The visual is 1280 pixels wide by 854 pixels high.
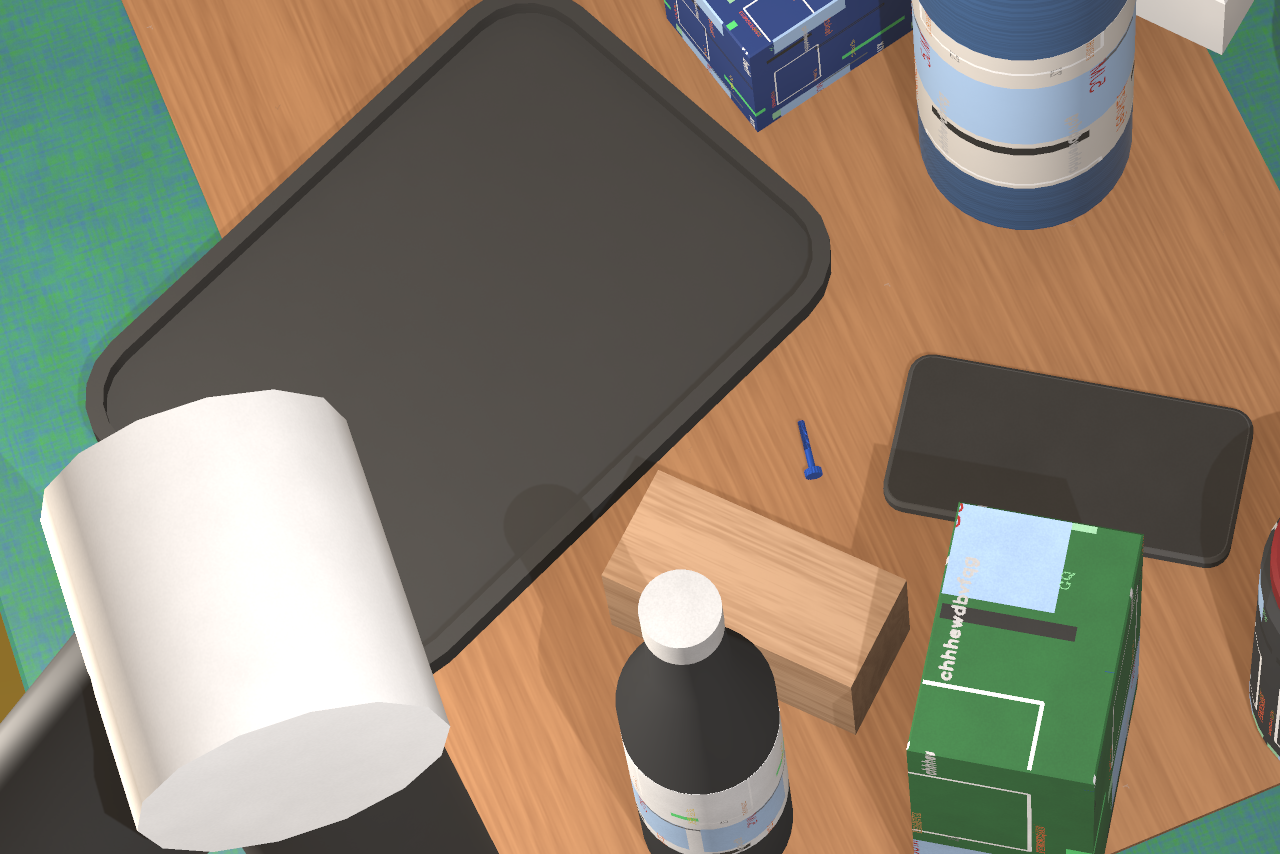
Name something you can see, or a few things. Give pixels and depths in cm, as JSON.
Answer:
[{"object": "box", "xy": [1026, 686], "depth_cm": 199.3}, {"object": "block", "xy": [770, 595], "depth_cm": 212.8}]

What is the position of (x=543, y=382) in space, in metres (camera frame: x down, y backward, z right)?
(-0.018, -2.226, -0.039)

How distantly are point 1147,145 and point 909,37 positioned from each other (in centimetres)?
11.1

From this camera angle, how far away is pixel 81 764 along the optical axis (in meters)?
1.482

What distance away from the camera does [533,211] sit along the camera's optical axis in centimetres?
225.7

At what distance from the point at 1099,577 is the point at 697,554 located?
0.196m

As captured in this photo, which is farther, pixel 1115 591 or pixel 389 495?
pixel 389 495

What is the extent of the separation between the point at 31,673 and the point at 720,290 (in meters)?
0.321

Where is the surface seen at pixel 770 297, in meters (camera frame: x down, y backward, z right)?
(-0.053, -2.234, 0.053)

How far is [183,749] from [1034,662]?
0.626m

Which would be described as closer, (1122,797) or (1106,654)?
(1106,654)

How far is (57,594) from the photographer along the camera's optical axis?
2.212 metres

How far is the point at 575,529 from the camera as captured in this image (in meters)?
2.192

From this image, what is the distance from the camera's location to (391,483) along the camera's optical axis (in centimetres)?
221.4

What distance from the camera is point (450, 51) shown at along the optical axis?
228.1 centimetres

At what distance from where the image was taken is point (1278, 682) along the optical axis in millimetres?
2069

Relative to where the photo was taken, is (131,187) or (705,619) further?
(131,187)

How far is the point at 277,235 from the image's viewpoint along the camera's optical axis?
226.1 centimetres
